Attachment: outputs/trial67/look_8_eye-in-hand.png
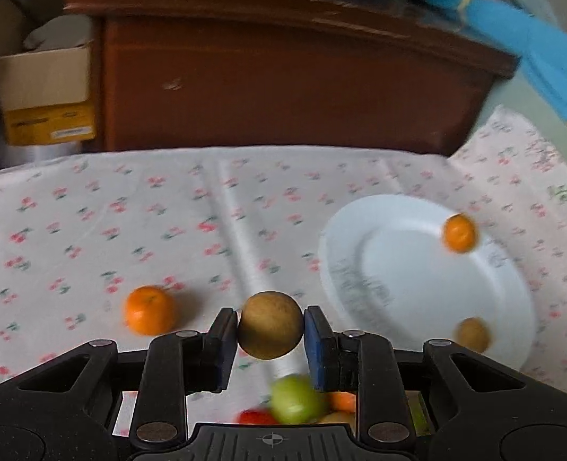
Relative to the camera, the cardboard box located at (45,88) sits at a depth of 15.6 inches.
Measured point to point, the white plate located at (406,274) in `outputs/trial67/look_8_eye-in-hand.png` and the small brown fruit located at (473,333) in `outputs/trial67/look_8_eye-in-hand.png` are 3.2 inches apart.
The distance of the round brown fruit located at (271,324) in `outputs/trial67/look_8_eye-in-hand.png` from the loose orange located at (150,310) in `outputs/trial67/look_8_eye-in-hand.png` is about 4.6 inches.
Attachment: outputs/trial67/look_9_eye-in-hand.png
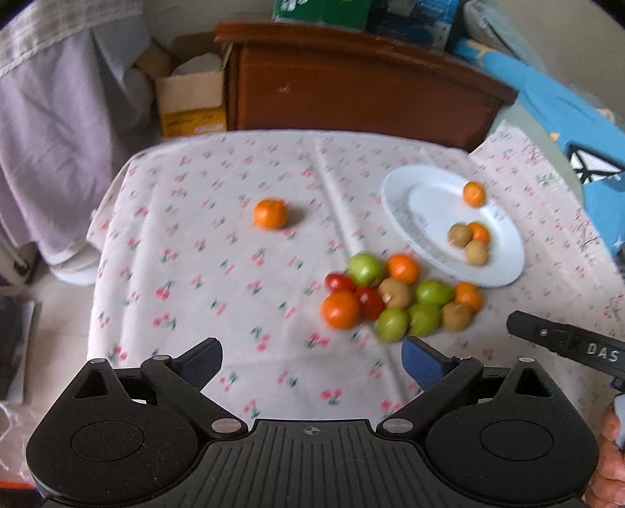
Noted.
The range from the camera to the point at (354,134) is 16.9 inches.
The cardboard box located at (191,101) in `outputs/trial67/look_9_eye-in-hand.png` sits 17.6 inches from the camera.
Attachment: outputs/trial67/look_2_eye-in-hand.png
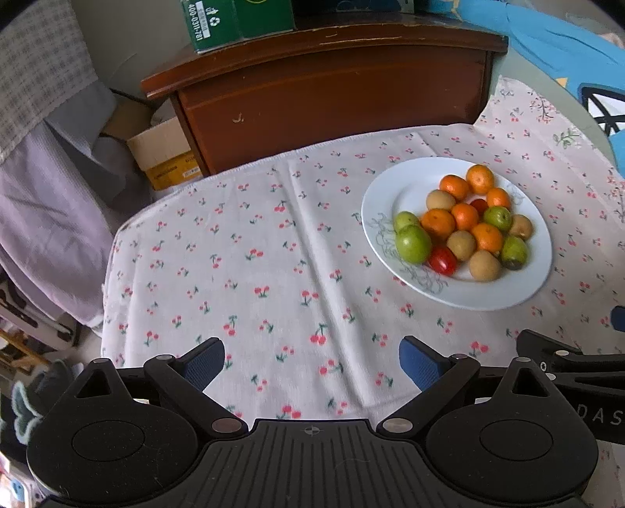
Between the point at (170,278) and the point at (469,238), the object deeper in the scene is the point at (170,278).
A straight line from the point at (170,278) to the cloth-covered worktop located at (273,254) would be 4.6 inches long.
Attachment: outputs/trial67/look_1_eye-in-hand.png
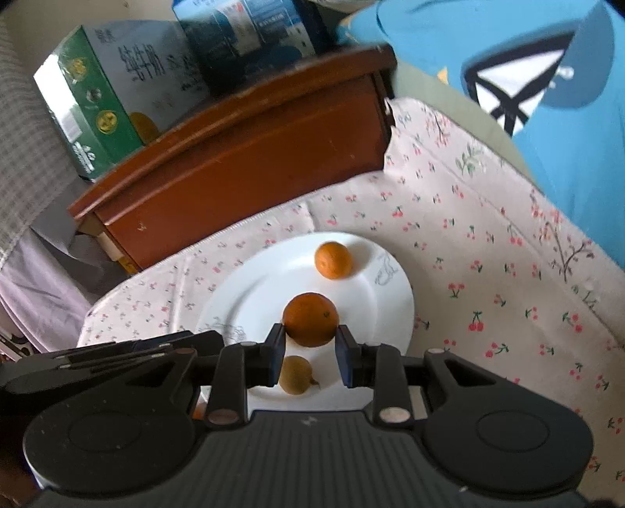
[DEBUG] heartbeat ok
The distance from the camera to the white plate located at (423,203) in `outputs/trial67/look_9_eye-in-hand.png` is 13.6 inches.
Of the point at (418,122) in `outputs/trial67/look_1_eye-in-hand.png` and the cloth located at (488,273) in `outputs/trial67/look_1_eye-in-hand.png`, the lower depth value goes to the cloth located at (488,273) in `outputs/trial67/look_1_eye-in-hand.png`.
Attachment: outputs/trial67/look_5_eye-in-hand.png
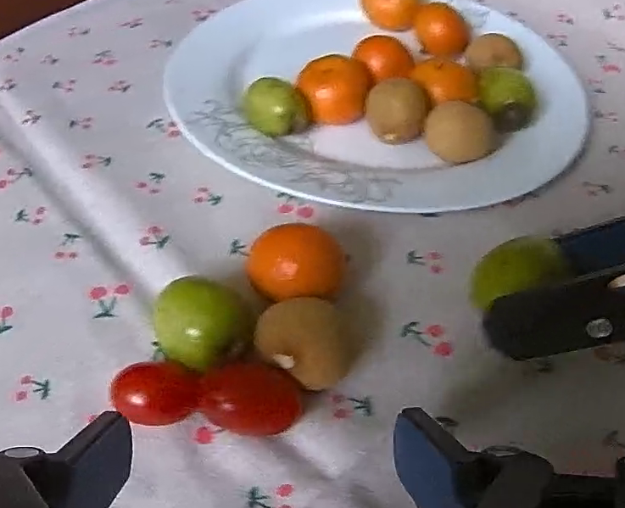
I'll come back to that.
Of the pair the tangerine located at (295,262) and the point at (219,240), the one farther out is the point at (219,240).
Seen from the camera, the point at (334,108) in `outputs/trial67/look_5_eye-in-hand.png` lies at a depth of 10.6 inches.
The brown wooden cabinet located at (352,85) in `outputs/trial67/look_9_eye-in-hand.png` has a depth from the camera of 14.5 inches.
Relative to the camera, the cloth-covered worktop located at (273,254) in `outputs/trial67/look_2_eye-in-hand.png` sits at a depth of 11.1 inches.
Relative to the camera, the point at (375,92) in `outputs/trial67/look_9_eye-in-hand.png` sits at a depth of 15.0 inches.
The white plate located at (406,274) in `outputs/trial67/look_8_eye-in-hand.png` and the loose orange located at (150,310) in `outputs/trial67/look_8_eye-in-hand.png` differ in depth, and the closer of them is the loose orange.
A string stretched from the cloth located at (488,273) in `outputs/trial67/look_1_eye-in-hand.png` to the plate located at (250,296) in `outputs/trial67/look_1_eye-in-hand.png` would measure 9.0 inches.
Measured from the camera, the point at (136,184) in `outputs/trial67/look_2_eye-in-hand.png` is 18.9 inches away.
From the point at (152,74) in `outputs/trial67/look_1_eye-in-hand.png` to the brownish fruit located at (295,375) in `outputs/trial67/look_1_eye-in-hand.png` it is 17.2 inches.
